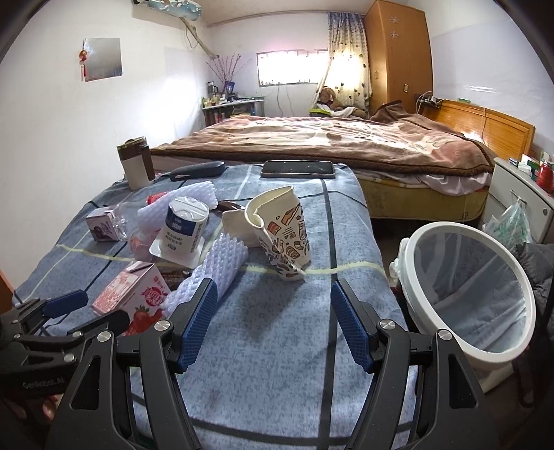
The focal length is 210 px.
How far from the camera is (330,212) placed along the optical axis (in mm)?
297

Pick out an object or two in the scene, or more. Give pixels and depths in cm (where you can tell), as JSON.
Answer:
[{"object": "brown blanket", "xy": [329, 142]}, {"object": "crushed patterned paper cup", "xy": [280, 235], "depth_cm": 20.6}, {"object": "phone", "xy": [298, 169], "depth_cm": 44.9}, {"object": "white nightstand", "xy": [516, 194]}, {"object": "liner", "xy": [464, 294]}, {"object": "dark hairbrush", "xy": [197, 170], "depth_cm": 47.5}]

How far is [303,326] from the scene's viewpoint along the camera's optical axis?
6.45 inches

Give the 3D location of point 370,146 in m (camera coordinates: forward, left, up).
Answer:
(0.870, -0.465, 0.390)

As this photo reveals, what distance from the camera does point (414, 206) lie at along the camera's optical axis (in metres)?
0.715

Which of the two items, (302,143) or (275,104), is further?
(275,104)

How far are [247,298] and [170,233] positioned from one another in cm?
10.9

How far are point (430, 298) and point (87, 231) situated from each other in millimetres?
698

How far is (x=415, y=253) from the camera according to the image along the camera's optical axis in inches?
9.43

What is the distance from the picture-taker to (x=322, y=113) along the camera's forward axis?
2.259m

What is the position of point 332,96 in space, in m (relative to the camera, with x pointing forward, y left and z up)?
(2.220, -0.765, 1.664)

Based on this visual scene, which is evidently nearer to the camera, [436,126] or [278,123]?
[436,126]

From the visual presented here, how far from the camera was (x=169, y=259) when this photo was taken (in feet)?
0.741

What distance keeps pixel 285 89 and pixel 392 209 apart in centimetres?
248.2

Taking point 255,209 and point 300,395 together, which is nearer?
point 300,395

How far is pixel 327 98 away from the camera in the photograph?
2.243m

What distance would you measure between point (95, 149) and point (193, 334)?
1.640 meters

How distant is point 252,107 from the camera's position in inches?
91.72
